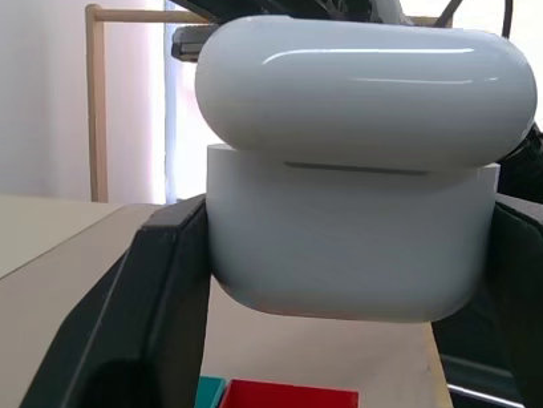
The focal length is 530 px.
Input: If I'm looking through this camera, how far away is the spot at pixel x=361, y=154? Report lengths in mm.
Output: 78
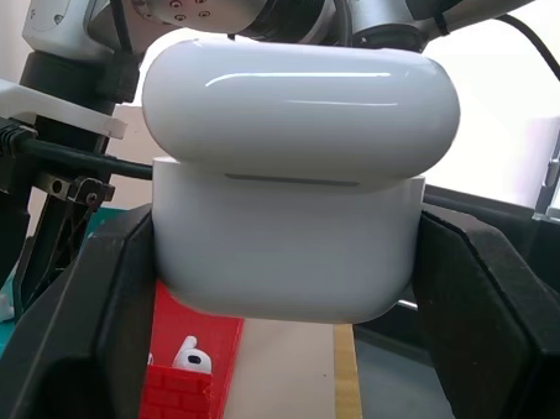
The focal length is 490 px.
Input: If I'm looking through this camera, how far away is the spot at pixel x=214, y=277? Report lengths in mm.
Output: 87
